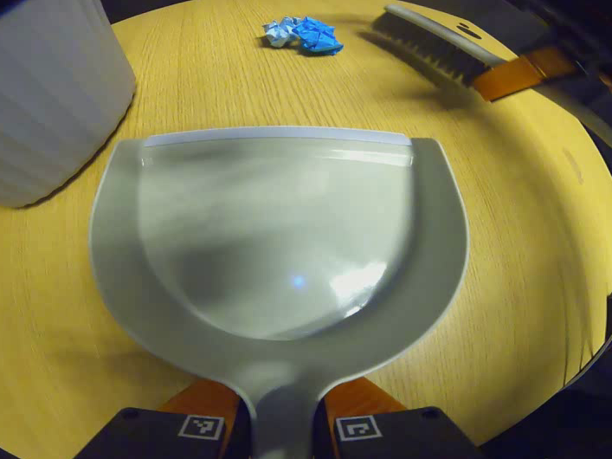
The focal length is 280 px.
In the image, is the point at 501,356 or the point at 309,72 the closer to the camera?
the point at 501,356

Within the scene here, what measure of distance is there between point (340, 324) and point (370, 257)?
46mm

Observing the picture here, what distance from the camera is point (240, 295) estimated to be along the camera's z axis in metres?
0.145

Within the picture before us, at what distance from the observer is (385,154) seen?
6.74 inches

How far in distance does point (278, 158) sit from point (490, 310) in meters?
0.188

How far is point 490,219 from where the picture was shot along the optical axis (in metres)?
0.181

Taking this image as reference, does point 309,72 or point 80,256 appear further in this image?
point 309,72

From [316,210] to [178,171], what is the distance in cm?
9.1

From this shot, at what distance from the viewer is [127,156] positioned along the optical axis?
0.146 m

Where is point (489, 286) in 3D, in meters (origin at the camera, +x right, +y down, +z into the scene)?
(0.135, 0.041, 0.165)

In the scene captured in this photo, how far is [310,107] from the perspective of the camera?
195mm

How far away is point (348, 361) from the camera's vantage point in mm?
111

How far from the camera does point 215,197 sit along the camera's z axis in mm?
158

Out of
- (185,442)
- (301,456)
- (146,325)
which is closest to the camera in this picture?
(185,442)

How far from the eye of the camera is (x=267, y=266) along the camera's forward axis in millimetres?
151

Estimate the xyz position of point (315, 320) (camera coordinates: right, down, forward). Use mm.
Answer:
(6, 56, 144)

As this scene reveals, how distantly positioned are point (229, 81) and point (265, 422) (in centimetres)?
26.4

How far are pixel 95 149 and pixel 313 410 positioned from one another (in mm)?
237

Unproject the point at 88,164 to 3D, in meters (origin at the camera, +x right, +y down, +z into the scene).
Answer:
(-0.172, -0.067, 0.168)

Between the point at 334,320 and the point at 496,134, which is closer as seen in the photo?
the point at 334,320

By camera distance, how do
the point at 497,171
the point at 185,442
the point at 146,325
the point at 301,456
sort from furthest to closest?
the point at 497,171 > the point at 146,325 > the point at 301,456 > the point at 185,442

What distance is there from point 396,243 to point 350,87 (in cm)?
15.4

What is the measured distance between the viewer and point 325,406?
0.083 metres
